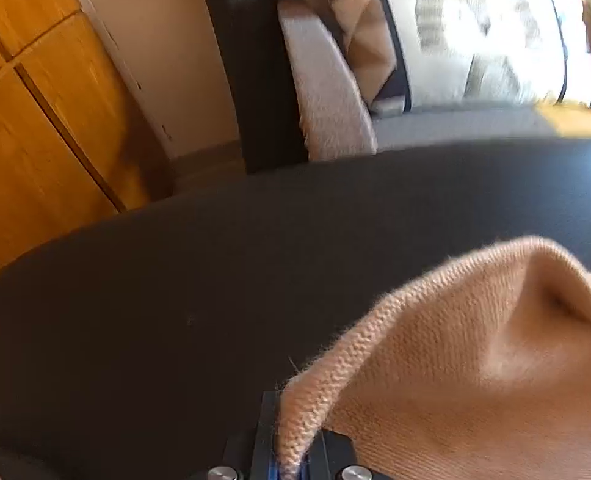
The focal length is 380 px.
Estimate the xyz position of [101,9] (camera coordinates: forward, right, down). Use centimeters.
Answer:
(79.4, -51.6, -66.2)

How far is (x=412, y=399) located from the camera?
0.135 metres

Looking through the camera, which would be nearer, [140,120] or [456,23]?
[456,23]

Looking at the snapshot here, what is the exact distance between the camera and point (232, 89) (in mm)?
824

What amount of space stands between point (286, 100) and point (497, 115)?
0.435 meters

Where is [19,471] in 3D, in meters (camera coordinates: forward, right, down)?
(0.190, -0.216, 0.168)

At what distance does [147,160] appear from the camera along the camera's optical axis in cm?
99.0

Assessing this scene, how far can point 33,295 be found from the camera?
312mm

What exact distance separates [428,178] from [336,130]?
0.408ft

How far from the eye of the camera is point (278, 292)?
23.9cm

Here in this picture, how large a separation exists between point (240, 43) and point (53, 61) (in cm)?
41.2

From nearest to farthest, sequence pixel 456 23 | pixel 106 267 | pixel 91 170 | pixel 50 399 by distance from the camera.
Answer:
pixel 50 399, pixel 106 267, pixel 456 23, pixel 91 170

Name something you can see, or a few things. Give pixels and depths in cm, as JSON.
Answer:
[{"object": "knitted sleeve", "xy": [509, 381], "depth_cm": 13.4}, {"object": "dark table", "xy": [234, 265], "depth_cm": 26.2}]

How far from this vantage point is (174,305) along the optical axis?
0.254m

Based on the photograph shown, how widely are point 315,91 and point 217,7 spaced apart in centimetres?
47.0

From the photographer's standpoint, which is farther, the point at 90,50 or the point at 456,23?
the point at 90,50

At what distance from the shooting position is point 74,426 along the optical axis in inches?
8.26

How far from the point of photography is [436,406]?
0.436ft
